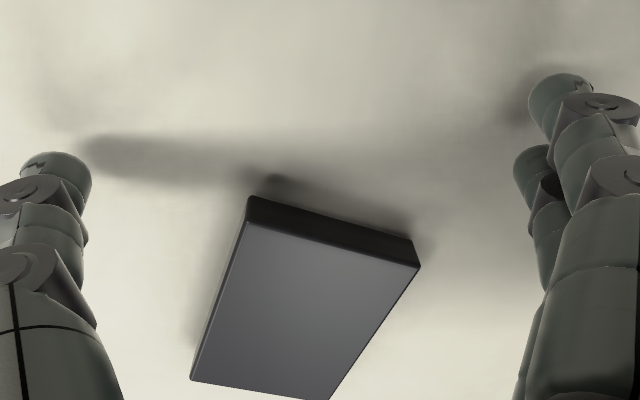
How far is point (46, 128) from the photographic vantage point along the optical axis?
13.7 centimetres

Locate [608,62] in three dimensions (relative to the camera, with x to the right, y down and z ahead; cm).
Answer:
(9.3, -4.4, 13.3)

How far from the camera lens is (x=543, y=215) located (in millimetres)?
106

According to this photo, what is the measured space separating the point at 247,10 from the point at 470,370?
8.27 inches

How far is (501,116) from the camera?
142mm

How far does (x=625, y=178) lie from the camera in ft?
0.231

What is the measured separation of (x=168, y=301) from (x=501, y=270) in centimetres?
15.0

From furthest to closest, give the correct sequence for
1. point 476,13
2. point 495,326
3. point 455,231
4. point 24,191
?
point 495,326 > point 455,231 > point 476,13 > point 24,191

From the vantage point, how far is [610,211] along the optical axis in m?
0.064

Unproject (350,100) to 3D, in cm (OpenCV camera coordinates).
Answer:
(1.0, -3.3, 13.6)

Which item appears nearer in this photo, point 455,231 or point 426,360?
point 455,231

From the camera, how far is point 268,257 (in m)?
0.151

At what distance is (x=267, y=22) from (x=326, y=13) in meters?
0.018

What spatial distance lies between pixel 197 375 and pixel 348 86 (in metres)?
0.145

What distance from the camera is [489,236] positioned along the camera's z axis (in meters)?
0.173

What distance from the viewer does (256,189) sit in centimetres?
15.4

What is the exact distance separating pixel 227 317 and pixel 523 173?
4.79 inches

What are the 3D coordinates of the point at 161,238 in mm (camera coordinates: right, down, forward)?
(-63, 15, 165)

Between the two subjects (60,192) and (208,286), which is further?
(208,286)

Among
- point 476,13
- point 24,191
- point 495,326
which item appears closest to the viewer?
point 24,191

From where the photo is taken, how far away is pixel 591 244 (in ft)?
0.198

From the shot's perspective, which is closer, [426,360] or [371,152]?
[371,152]

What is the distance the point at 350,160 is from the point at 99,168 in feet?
0.292
